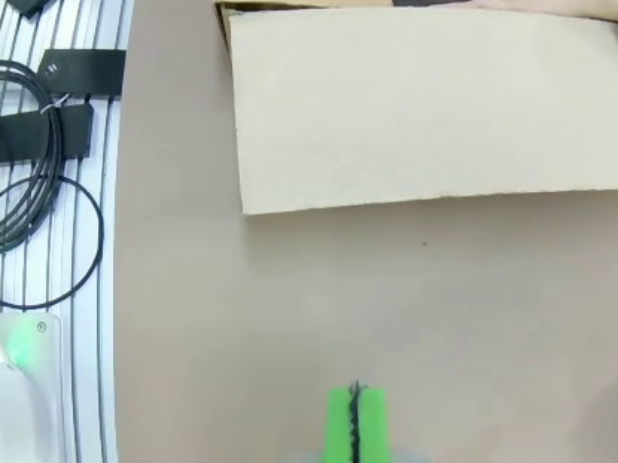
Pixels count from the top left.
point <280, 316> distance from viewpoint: 375mm
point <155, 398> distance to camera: 360mm
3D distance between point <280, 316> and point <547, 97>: 236mm
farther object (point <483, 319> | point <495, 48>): Point <483, 319>
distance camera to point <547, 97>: 310mm
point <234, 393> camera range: 362mm
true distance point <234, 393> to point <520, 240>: 246mm
